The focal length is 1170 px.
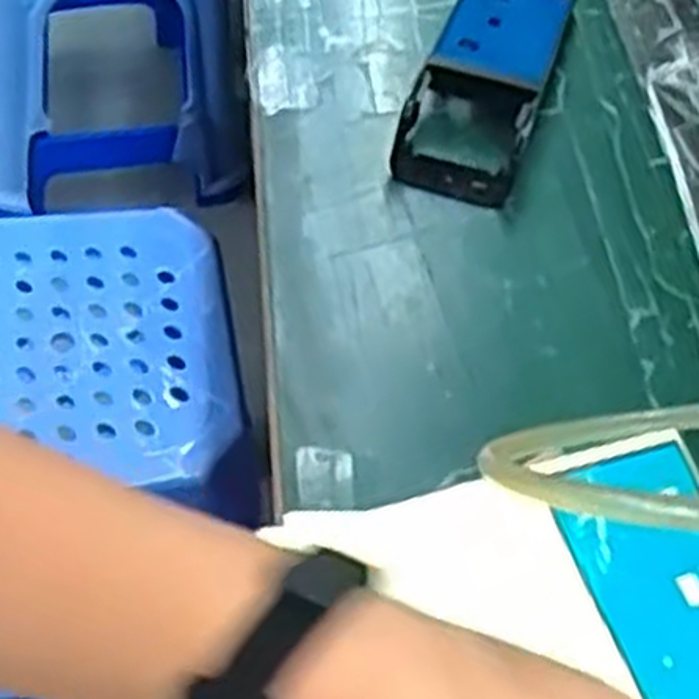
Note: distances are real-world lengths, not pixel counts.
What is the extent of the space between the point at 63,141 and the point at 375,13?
2.316ft

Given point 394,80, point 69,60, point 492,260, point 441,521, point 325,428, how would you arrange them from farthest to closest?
point 69,60
point 394,80
point 492,260
point 325,428
point 441,521

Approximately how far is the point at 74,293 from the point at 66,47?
787 mm

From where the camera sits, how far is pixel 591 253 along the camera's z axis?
2.305 ft

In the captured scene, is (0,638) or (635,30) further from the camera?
(635,30)

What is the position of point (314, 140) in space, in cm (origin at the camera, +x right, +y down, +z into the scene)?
(-2.3, -13.3, 74.2)

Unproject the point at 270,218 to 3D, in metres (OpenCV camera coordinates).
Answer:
(-0.048, -0.079, 0.702)

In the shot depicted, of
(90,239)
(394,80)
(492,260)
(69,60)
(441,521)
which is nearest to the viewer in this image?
(441,521)

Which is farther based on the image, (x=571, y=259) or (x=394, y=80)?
(x=394, y=80)

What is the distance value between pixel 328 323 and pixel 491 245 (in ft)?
0.388

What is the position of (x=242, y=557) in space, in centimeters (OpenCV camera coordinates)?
(-3.2, 6.1, 34.7)

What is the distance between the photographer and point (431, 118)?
76.7 cm

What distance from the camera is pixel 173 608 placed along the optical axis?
0.345m

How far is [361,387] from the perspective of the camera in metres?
0.636

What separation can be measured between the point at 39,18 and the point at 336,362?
0.844 meters

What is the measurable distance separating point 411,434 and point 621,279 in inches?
6.33

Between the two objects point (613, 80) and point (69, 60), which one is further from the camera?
point (69, 60)

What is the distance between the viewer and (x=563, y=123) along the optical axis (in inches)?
30.19

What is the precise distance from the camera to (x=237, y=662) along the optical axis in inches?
12.99

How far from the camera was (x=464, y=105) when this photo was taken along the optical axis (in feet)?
2.546

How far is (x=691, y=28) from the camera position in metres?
0.842

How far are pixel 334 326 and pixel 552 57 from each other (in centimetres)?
26.0

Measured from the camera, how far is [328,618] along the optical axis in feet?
1.094
